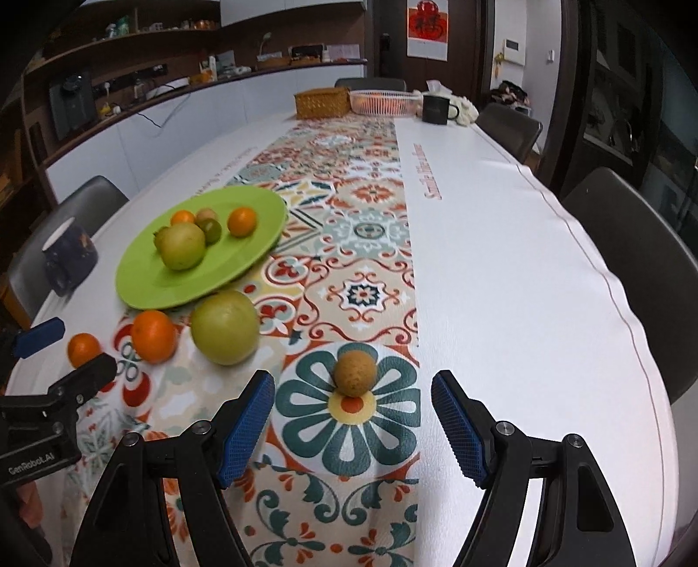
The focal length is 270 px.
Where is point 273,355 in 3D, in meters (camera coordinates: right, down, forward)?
(-0.057, 0.039, 0.183)

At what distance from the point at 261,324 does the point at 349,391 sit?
9.1 centimetres

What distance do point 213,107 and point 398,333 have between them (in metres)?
1.80

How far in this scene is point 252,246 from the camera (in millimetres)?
241

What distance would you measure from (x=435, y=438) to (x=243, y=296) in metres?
0.15

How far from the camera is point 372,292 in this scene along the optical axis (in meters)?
0.22

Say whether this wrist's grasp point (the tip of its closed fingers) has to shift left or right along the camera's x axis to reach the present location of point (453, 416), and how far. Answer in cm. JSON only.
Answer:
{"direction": "right", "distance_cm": 3.7}

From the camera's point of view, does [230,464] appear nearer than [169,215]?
Yes

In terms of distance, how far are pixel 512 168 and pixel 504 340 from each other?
46.2 centimetres

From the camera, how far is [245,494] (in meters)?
0.12

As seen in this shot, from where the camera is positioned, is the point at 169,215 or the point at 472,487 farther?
the point at 169,215

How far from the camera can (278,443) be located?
0.466 ft

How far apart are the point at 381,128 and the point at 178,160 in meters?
1.11

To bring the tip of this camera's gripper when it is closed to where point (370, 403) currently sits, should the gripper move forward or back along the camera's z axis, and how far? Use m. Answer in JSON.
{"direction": "forward", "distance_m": 0.030}

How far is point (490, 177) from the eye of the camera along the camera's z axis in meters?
0.40

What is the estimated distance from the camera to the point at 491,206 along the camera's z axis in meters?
0.33

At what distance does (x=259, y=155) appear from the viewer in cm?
48.3

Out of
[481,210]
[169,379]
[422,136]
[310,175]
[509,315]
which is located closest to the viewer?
[169,379]

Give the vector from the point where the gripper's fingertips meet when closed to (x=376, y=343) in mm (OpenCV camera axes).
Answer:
(16, -6, 60)

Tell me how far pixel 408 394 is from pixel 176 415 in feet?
0.53

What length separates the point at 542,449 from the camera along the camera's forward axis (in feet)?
0.20

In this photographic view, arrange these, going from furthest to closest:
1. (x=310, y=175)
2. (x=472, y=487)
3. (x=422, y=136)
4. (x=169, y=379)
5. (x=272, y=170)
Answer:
(x=422, y=136), (x=272, y=170), (x=310, y=175), (x=169, y=379), (x=472, y=487)

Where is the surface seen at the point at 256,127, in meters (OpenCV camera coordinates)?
(-0.323, -0.576, 0.720)

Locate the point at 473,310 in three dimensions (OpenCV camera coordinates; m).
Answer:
(0.099, 0.008, 0.206)

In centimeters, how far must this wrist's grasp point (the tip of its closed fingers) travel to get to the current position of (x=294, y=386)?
5.8

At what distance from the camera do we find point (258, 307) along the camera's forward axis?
212mm
